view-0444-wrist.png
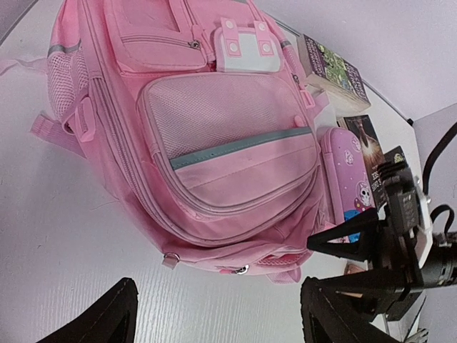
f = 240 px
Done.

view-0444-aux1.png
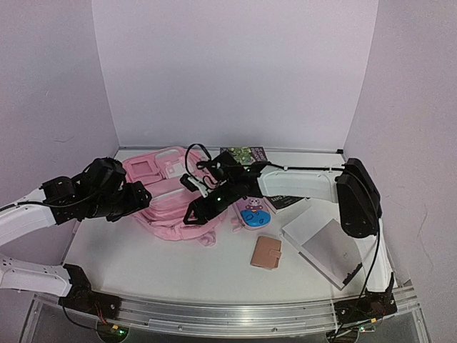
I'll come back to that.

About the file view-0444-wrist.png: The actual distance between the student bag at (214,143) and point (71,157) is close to 16.9 cm.
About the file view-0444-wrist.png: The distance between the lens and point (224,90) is 26.7 cm.
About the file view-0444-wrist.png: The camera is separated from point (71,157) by 24.5 cm.
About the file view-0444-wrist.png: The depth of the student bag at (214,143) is 23.8 cm.
